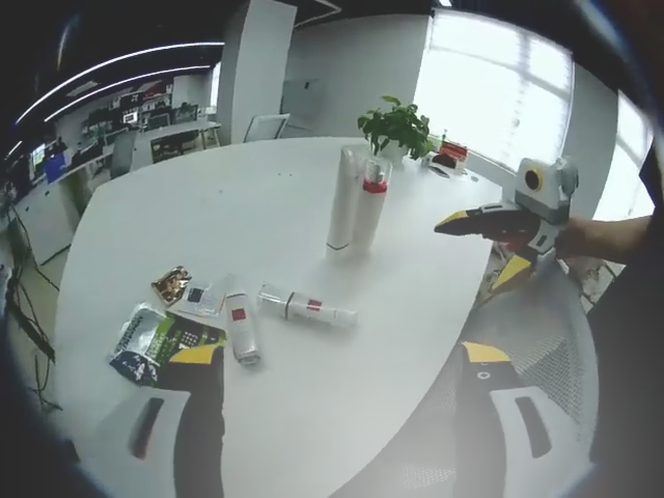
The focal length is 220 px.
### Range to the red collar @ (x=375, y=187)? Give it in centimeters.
That's 31.0cm.

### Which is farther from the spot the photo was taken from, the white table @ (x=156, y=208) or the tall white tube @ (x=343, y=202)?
Farther: the white table

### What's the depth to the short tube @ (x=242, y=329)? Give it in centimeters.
Roughly 20.7cm.

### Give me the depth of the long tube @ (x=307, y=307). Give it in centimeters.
About 24.5cm from the camera.

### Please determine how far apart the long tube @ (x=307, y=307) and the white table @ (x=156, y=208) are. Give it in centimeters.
About 48.8cm apart.

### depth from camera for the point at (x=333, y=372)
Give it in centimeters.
Roughly 21.3cm.

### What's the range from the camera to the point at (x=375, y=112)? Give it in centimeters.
91.7cm from the camera.

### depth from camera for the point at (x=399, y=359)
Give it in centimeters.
Close to 23.4cm.

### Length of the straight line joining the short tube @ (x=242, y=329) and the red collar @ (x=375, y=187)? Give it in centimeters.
~25.7cm

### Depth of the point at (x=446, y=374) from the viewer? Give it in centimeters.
I'd say 22.7cm.

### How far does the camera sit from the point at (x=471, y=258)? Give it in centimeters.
43.2cm from the camera.

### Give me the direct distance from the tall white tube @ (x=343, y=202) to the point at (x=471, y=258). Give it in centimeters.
approx 34.0cm

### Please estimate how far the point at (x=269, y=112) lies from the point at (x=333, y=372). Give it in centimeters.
~318.7cm

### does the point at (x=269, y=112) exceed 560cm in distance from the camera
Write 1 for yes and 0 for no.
0

